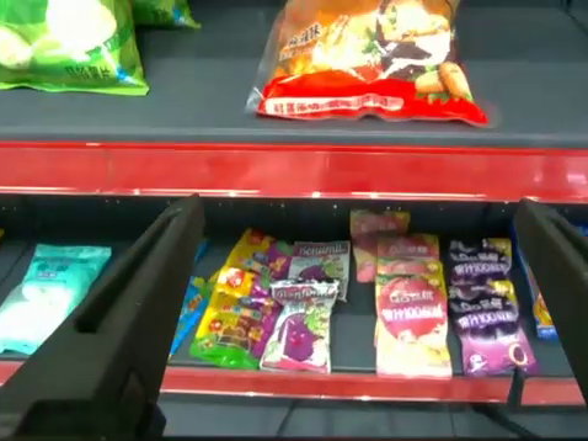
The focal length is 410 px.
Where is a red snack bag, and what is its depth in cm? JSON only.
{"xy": [369, 54], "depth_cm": 29.8}
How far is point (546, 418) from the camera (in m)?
0.936
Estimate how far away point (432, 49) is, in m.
0.295
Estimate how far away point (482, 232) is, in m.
0.769
